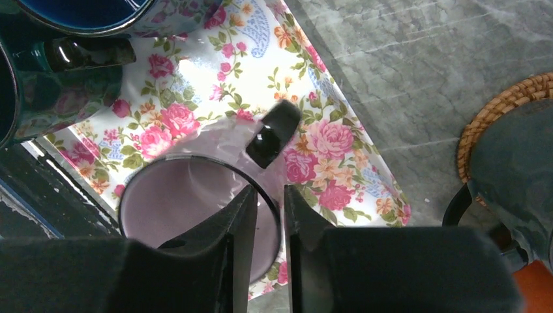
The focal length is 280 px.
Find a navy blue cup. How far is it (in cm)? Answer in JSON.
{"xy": [85, 17], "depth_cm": 12.9}
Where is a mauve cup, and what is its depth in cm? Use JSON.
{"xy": [227, 158], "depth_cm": 13.9}
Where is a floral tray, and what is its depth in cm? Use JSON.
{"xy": [214, 73], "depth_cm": 20.6}
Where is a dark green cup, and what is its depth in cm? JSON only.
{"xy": [60, 70], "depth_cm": 14.2}
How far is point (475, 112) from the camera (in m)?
0.199
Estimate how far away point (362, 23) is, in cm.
18.6
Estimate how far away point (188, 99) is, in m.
0.215
